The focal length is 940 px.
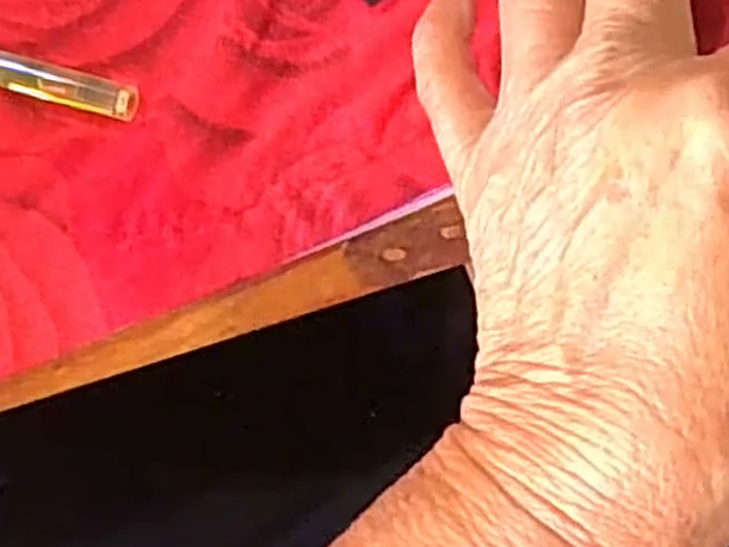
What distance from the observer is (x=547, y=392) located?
17.9 centimetres

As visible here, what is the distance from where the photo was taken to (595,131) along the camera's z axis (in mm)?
181

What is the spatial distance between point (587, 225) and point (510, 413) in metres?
0.040

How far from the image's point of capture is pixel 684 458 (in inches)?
6.44

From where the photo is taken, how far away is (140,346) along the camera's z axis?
0.268 meters

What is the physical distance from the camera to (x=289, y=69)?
0.853ft

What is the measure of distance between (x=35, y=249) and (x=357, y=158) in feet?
0.303

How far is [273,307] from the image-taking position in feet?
0.868

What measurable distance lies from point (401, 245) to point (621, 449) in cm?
11.1

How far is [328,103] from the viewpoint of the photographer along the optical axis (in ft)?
0.853

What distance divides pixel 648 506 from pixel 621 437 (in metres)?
0.013

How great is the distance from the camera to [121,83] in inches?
10.36

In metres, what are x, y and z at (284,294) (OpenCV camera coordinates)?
(-0.022, 0.006, 0.265)

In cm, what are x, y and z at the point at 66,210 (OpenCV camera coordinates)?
(-8.1, -1.7, 26.4)

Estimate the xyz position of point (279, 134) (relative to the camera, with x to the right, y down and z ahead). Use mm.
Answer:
(-23, -38, 261)

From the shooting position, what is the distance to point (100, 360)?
0.268 m
